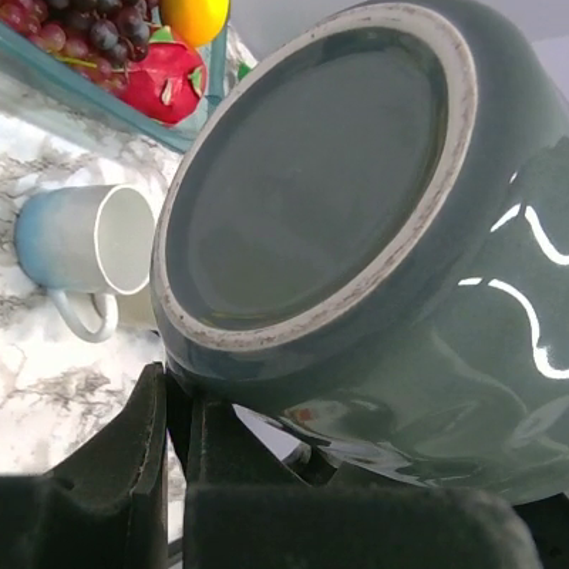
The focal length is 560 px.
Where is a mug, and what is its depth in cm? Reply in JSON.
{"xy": [404, 266], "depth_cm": 8.7}
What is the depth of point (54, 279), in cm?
45.4
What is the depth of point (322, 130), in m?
0.111
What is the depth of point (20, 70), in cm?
43.4
